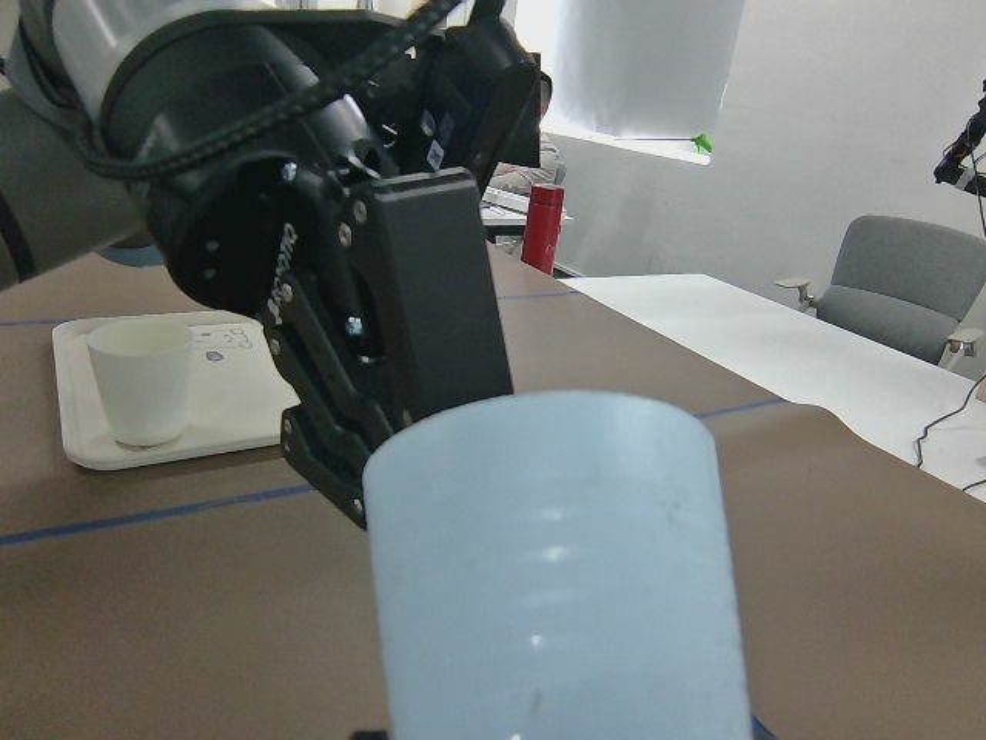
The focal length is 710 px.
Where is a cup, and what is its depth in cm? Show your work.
Location: (142, 355)
Opposite edges: (139, 318), (139, 446)
Apparent size = 446 - 318 = 128 px
Physical size ~ 10.1 cm
Depth = focal length * physical size / apparent size = 710 * 10.1 / 128 = 56.0 cm
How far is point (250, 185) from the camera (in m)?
0.210
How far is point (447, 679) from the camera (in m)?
0.123
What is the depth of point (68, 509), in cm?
48.2
